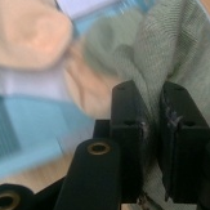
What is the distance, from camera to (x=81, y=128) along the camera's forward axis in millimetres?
253

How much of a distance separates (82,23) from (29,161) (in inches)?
6.55

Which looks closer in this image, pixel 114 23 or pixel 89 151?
pixel 89 151

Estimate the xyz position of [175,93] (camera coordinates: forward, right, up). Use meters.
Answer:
(0.095, 0.024, 0.004)

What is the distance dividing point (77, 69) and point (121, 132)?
20.1 centimetres

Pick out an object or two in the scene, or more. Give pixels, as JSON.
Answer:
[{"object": "sock", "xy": [195, 57]}]

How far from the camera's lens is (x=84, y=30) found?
300 mm

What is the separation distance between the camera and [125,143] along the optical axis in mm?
79

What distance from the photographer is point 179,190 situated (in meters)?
0.08

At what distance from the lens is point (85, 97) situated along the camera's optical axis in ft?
0.86

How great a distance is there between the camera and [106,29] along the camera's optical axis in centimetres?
26.5

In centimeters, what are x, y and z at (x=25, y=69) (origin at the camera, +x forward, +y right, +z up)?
(25.8, -7.2, 3.3)

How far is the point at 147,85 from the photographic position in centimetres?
10.4

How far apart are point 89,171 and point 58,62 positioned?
0.717ft

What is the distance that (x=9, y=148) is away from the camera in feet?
0.85

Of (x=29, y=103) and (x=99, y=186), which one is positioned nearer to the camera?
(x=99, y=186)

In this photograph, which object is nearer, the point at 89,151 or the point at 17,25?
the point at 89,151

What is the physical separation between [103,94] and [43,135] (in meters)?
0.07
